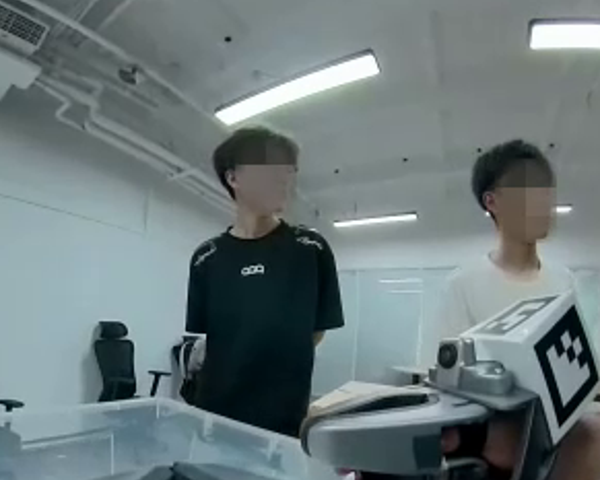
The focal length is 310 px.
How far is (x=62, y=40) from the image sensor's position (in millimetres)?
1859

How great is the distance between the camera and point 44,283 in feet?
6.354

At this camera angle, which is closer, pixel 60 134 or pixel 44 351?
pixel 44 351

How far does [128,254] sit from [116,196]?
626 millimetres

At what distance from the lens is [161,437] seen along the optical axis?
489 millimetres

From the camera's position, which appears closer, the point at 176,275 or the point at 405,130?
the point at 176,275

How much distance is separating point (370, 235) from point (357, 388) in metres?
3.998

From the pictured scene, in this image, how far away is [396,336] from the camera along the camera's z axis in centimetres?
525.7

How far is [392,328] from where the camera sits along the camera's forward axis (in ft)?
17.481

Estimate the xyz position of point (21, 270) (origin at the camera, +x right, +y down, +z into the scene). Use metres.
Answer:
(-2.113, 0.143, 1.768)

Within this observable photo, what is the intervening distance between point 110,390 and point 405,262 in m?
5.126

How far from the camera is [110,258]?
8.668 feet

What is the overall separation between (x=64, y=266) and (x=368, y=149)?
170.20 inches

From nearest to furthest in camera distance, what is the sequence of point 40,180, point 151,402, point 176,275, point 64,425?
point 64,425
point 151,402
point 40,180
point 176,275

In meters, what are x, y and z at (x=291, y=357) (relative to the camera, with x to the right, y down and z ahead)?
(-0.010, 0.333, 0.874)

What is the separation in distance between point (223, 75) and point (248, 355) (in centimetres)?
310.4

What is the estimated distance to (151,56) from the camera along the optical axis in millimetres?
2665

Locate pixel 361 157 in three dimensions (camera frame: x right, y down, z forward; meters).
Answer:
(0.964, -1.255, 5.116)

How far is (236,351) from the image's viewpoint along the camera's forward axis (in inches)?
33.60

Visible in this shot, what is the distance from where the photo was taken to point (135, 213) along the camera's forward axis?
3.047 m

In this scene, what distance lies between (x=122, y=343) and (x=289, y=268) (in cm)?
236.3

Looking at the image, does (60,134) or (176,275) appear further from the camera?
(176,275)

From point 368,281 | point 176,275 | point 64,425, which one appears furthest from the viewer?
point 368,281
